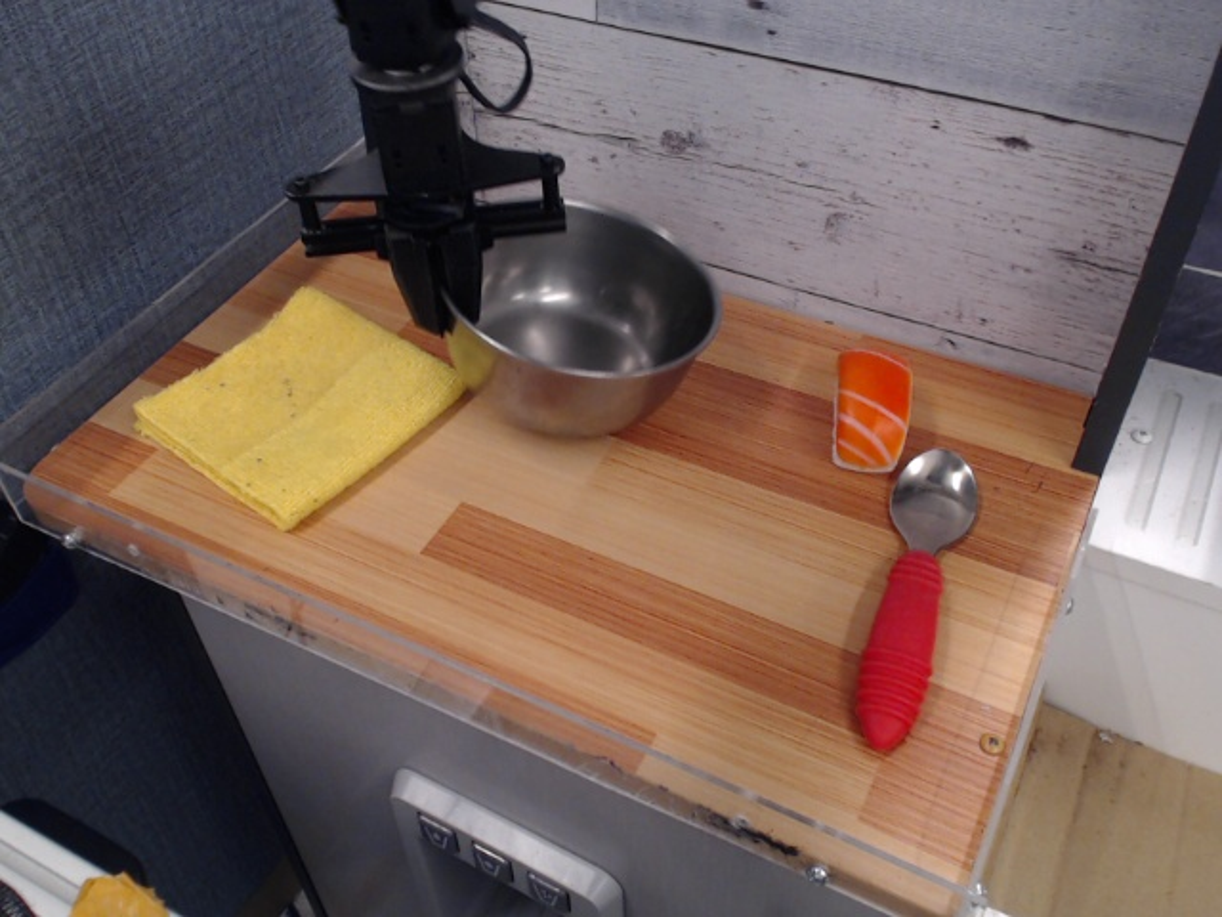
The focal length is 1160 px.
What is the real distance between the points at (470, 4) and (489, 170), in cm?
6.1
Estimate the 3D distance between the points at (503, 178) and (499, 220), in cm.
2.1
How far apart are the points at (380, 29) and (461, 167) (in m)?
0.058
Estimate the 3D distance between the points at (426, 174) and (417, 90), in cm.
3.8
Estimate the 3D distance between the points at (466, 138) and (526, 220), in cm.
3.9
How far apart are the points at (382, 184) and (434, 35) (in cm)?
6.5
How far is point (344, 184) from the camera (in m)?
0.430
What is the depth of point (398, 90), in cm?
38.8
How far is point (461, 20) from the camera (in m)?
0.386
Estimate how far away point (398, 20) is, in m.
0.379
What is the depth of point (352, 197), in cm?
42.7
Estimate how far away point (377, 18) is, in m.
0.380
